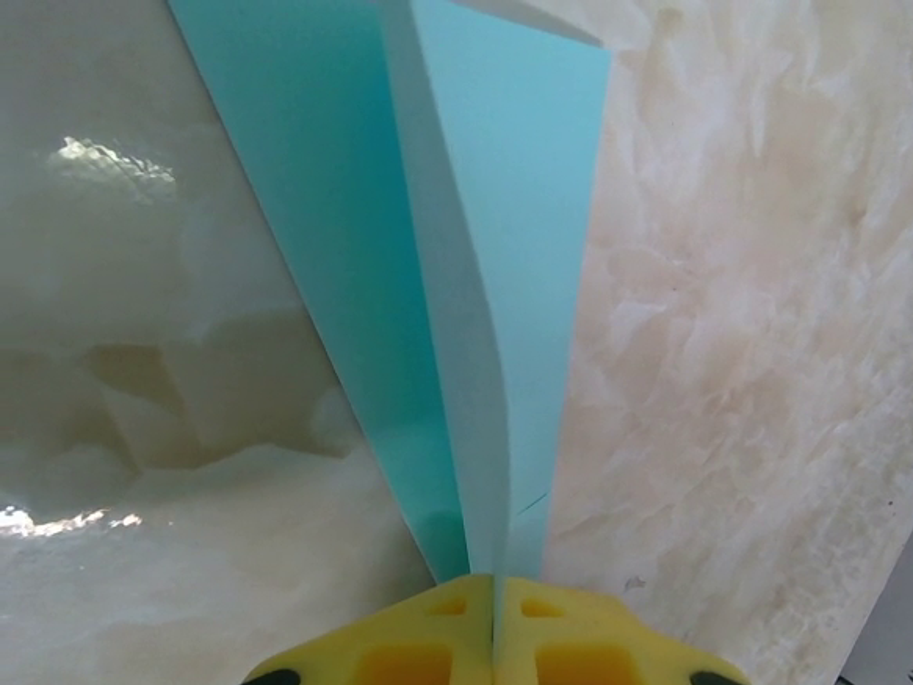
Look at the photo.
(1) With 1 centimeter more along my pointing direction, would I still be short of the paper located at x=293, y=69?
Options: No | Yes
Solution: Yes
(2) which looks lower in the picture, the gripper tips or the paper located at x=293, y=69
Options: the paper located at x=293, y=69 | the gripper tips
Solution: the gripper tips
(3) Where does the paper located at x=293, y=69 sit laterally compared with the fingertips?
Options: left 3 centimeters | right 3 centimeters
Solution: left 3 centimeters
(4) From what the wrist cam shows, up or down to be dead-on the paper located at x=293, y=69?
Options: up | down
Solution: up
